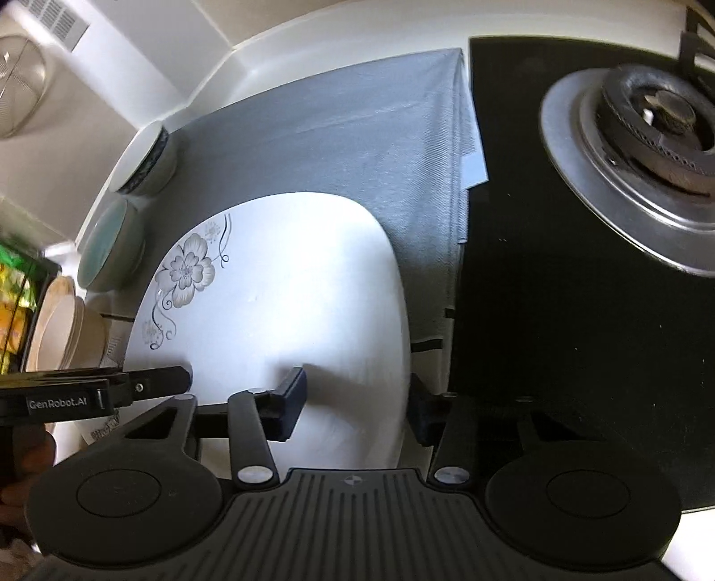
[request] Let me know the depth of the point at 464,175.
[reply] ~8 inches.
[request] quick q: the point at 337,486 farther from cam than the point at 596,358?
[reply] No.
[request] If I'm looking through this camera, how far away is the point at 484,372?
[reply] ~6 inches.
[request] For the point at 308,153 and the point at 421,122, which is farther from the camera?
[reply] The point at 308,153.
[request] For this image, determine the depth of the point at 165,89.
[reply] ~13 inches.
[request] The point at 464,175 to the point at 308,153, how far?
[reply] ~6 inches.
